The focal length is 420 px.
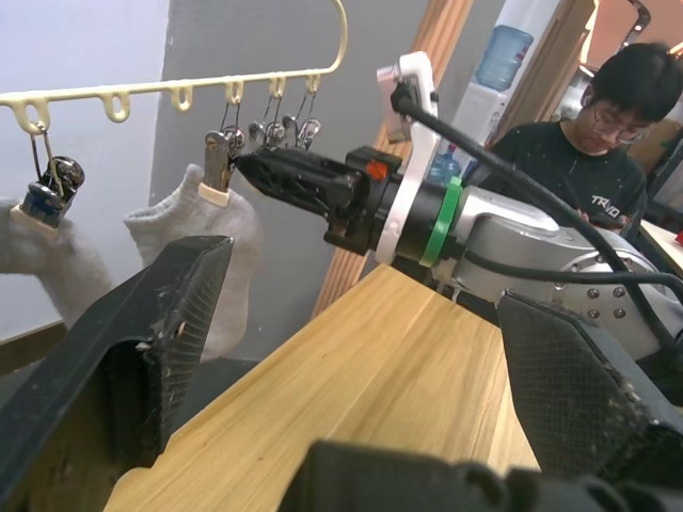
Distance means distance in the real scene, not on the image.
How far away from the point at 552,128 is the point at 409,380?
2.585ft

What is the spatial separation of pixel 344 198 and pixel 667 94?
0.972m

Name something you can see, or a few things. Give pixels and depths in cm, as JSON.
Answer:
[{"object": "seated person", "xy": [598, 140], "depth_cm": 92.0}]

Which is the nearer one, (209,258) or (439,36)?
(209,258)

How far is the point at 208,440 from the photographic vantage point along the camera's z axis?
1.191 ft

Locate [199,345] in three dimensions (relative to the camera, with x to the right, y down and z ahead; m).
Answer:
(-0.027, 0.016, 0.078)

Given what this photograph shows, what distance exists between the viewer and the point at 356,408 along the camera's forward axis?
0.431m

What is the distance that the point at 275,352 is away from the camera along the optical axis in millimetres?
483

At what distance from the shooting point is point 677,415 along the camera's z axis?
60mm

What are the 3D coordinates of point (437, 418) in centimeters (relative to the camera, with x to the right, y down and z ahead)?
(10.0, 16.8, 43.4)

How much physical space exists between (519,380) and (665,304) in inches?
6.31

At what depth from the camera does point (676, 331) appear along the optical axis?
20.0cm

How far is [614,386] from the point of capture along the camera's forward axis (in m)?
0.065

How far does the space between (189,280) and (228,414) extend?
362 millimetres

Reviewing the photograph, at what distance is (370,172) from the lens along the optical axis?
0.234 meters

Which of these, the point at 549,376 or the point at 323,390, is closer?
the point at 549,376

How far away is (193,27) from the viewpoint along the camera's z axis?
825mm

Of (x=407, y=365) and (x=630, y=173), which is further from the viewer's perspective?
(x=630, y=173)
